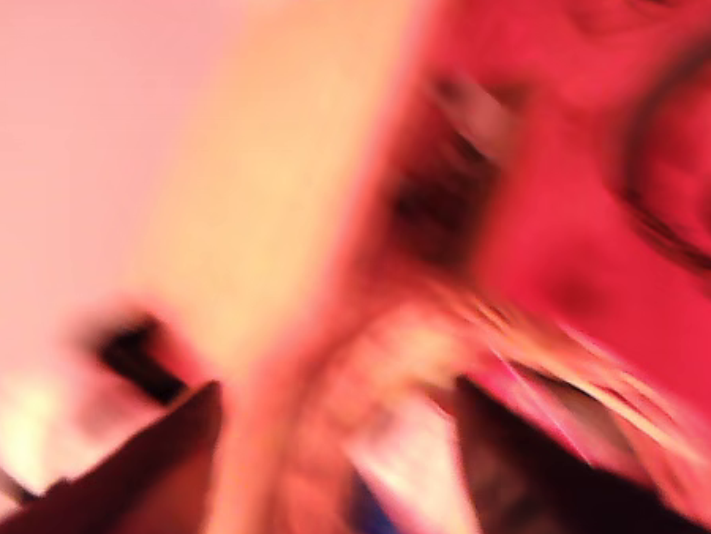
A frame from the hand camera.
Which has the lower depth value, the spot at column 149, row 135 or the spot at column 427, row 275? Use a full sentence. Of the spot at column 149, row 135 and the spot at column 427, row 275, the one in front from the camera's view is the spot at column 427, row 275.
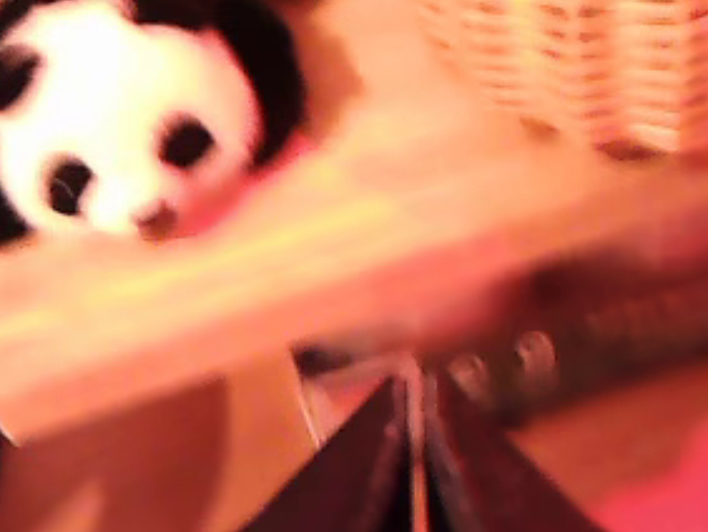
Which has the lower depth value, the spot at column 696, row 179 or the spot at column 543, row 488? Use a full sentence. Of the spot at column 696, row 179 and the spot at column 543, row 488, the one in front from the camera's view is the spot at column 543, row 488.
